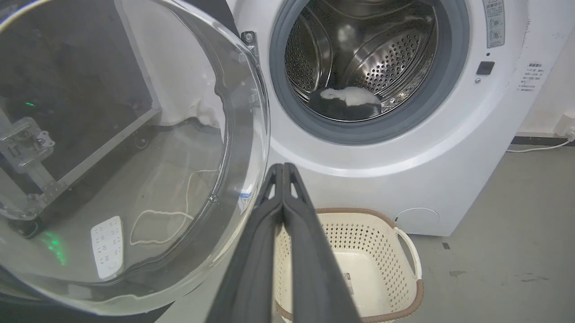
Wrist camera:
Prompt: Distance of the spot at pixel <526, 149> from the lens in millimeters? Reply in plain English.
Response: Estimated at 898 mm.

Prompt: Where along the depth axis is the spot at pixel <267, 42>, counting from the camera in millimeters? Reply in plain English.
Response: Estimated at 395 mm.

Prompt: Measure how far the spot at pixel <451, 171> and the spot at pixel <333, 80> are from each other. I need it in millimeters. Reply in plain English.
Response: About 476 mm.

